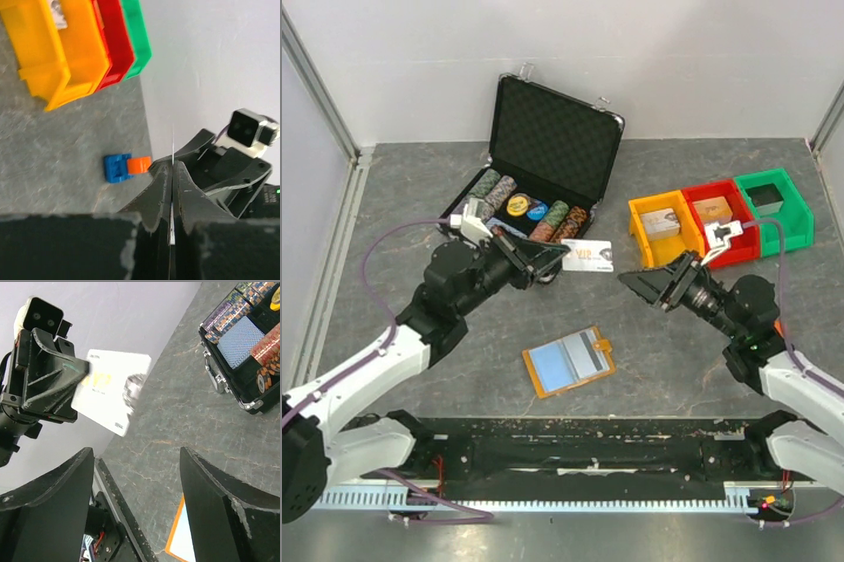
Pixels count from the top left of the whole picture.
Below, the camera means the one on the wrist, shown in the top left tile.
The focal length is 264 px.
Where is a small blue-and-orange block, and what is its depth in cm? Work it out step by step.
Position in the image: (124, 167)
Edge pixels: (117, 153), (120, 182)
Size in the image = sqrt((120 - 117)**2 + (182 - 153)**2) = 29 px
True size ~ 5.8 cm
Depth = focal length * true size / size in the image = 264 * 5.8 / 29 = 52.8 cm
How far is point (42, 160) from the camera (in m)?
0.382
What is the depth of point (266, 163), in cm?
30.9
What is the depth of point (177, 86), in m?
0.775
